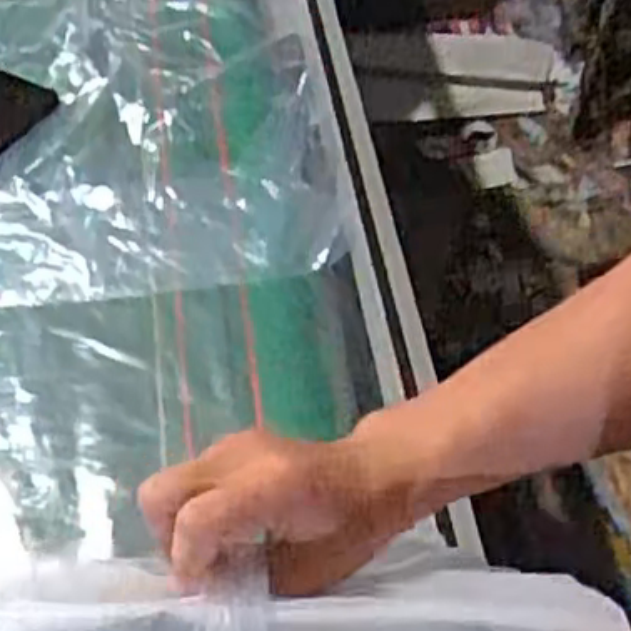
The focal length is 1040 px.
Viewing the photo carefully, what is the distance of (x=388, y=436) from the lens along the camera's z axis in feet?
1.61

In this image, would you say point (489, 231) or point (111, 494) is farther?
point (489, 231)

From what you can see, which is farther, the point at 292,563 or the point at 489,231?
the point at 489,231

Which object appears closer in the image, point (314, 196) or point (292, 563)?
point (292, 563)

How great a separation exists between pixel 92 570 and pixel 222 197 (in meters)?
0.31

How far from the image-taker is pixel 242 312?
0.72 meters

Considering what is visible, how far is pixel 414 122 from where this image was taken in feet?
7.26

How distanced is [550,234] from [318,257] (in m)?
1.39

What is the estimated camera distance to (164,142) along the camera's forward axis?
811 mm

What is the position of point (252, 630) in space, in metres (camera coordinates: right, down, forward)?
(-0.025, 0.120, 0.402)

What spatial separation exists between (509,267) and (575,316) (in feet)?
5.09

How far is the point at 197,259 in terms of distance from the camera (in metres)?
0.74

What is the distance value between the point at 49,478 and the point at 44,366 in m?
0.09

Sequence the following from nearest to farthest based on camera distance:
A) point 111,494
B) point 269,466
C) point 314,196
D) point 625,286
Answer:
point 269,466, point 625,286, point 111,494, point 314,196

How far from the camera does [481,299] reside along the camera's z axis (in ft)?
6.42

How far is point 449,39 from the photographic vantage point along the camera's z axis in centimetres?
238.0

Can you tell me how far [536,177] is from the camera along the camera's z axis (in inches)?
85.20

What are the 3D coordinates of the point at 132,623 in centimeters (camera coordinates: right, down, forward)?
(-7.1, 11.8, 39.8)

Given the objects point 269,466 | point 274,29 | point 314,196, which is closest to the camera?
point 269,466

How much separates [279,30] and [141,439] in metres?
0.44

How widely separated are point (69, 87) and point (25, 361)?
0.28 meters

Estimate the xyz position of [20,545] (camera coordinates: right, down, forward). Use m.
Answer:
(-0.173, 0.135, 0.599)

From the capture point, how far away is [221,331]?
0.71m
